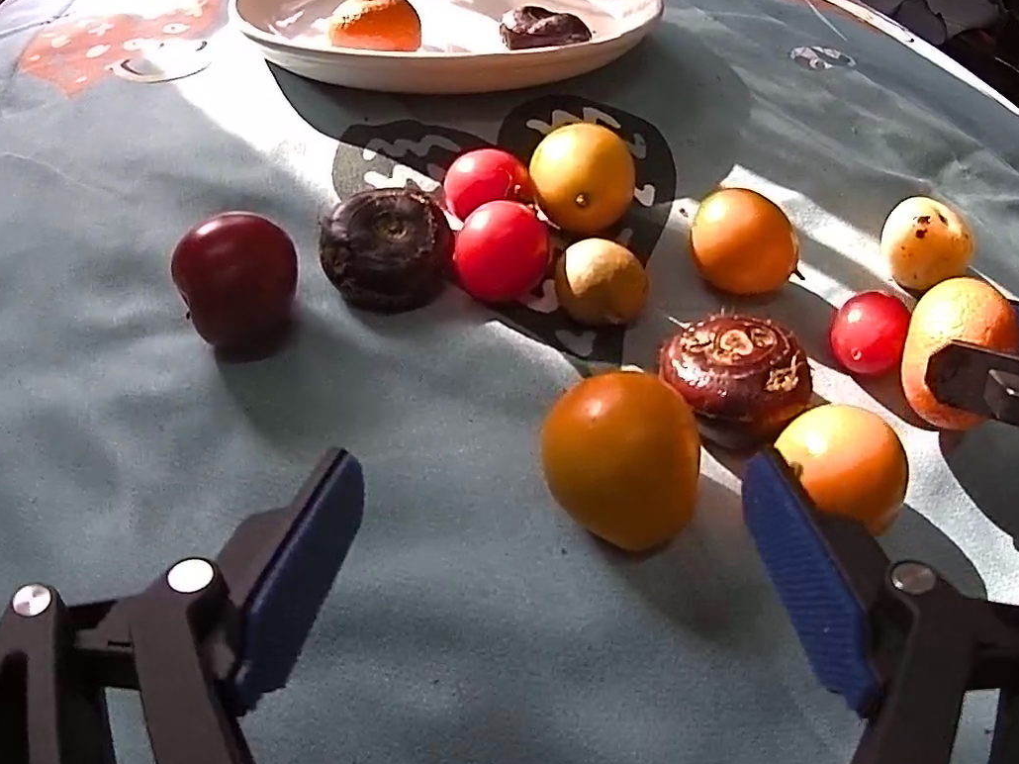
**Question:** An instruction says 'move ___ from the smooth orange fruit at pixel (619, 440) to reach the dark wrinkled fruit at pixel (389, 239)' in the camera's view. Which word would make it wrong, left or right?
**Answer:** right

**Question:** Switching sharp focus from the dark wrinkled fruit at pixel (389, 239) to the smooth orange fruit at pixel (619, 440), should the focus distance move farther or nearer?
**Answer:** nearer

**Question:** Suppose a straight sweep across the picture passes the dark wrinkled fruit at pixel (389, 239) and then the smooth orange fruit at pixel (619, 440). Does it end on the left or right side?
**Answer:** right

